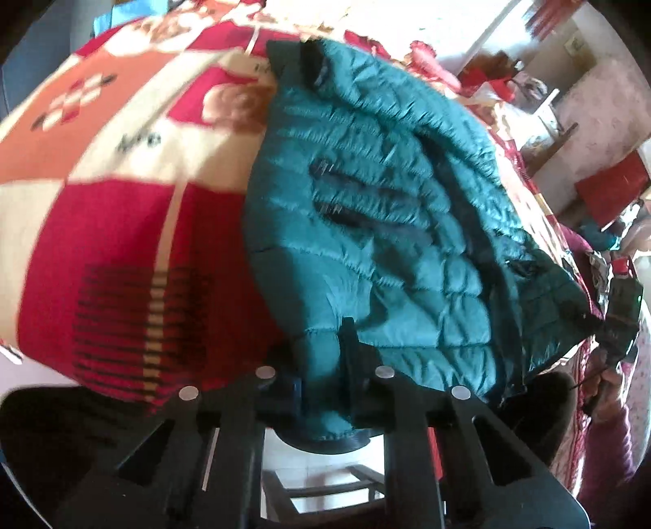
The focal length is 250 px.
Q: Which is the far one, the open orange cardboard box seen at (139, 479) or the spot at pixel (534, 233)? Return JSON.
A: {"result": null}
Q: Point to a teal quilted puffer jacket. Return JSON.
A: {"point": [387, 212]}
